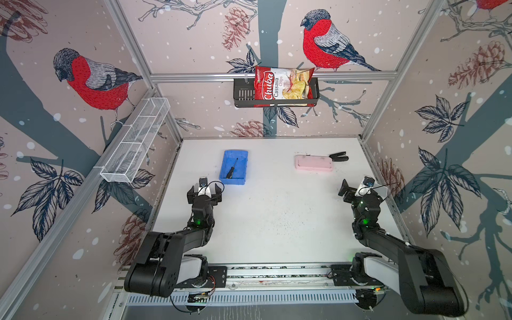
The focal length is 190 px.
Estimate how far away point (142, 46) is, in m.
0.852
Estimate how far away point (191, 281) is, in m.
0.688
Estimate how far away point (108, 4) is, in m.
0.708
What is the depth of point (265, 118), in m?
1.173
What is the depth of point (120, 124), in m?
0.782
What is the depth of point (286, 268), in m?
0.779
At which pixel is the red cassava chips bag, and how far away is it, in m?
(272, 83), 0.886 m
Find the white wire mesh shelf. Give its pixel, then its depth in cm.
(137, 135), 81.4 cm
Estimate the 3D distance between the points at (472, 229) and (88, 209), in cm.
126.4
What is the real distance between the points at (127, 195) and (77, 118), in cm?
35.4
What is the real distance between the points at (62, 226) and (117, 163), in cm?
24.8
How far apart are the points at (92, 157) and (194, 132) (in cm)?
62.1
